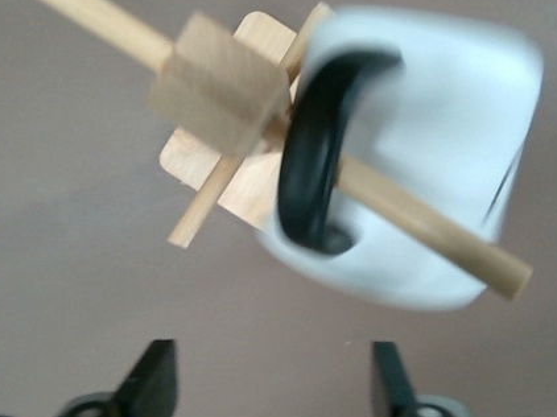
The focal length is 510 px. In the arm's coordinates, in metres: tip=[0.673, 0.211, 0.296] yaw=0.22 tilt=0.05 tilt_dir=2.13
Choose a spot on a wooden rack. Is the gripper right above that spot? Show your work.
Wooden rack: pixel (226, 85)
Where the gripper would land: (299, 243)
Gap right in the image ≈ -0.006 m
Gap up in the image ≈ 0.088 m
Image right, in the arm's axes = (cos(yaw), sin(yaw)) = (cos(0.22), sin(0.22)) = (0.976, 0.218)
Image up, in the arm's axes = (-sin(yaw), cos(yaw)) = (-0.218, 0.976)
Move = gap right × image right + gap up × image up = -0.006 × (0.976, 0.218) + 0.088 × (-0.218, 0.976) = (-0.025, 0.085) m
Target = tip + move = (0.673, 0.211) + (-0.025, 0.085) = (0.648, 0.296) m
Distance to move = √((-0.025)² + 0.085²) = 0.089 m
Lined up (within 0.02 m)? 0.089 ≥ 0.02, so no
